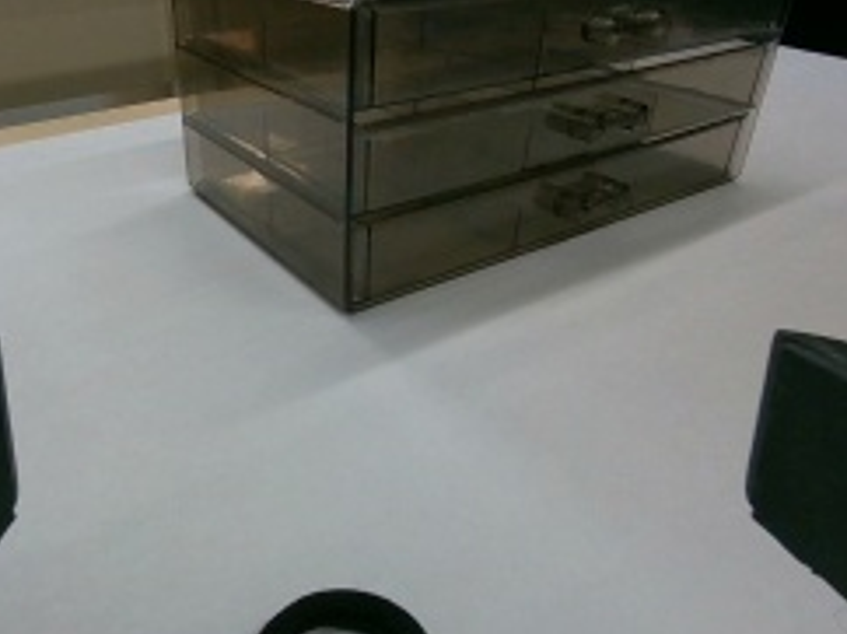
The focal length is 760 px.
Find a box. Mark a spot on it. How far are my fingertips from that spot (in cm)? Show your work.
Where the fingertips would meet: at (379, 352), depth ~ 11.4 cm
Box: at (460, 96), depth ~ 25.1 cm
Ahead = object depth - fingertip depth = 25.1 - 11.4 = 13.7 cm
Right of the fingertips ~ 3.9 cm
Down from the fingertips ~ -7.5 cm
Straight-line distance = sqrt(ahead**2 + right**2 + down**2) = sqrt(13.7**2 + 3.9**2 + (-7.5)**2) = 16.1 cm
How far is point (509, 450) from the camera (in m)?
0.21
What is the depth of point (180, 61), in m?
0.33
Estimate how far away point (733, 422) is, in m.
0.22
